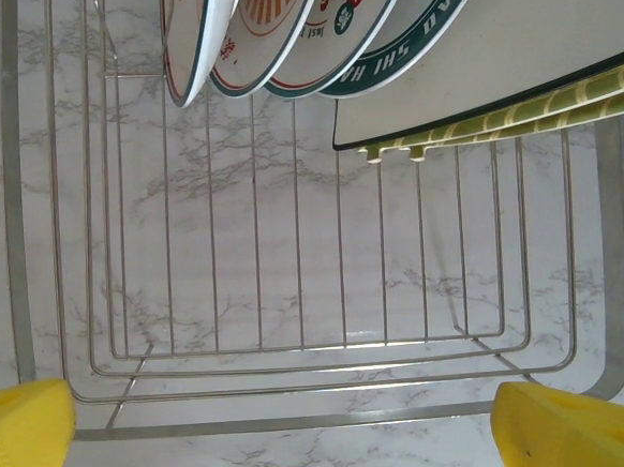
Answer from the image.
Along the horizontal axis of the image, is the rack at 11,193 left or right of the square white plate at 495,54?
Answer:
left
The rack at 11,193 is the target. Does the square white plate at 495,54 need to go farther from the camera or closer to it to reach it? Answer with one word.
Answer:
farther
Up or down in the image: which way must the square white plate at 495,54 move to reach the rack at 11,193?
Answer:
down
